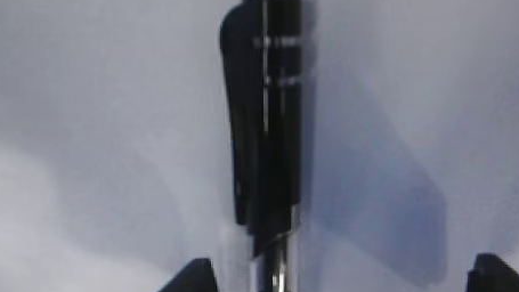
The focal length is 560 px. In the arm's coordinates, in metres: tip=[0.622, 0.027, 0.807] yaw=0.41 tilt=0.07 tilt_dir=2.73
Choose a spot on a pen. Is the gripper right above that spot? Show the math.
Pen: pixel (270, 200)
Going straight down, the gripper lands at: (338, 252)
Gap right in the picture ≈ -0.013 m
Gap up in the picture ≈ 0.017 m
Picture right, in the arm's axes = (cos(yaw), sin(yaw)) = (cos(0.41), sin(0.41)) = (0.917, 0.399)
Picture up, in the arm's axes = (-sin(yaw), cos(yaw)) = (-0.399, 0.917)
Move = gap right · picture right + gap up · picture up = -0.013 · (0.917, 0.399) + 0.017 · (-0.399, 0.917) = (-0.019, 0.010) m
Target = tip + move = (0.622, 0.027) + (-0.019, 0.010) = (0.603, 0.037) m
Length of the move = √((-0.019)² + 0.010²) = 0.021 m
Lined up (within 0.02 m)? 0.021 ≥ 0.02, so no
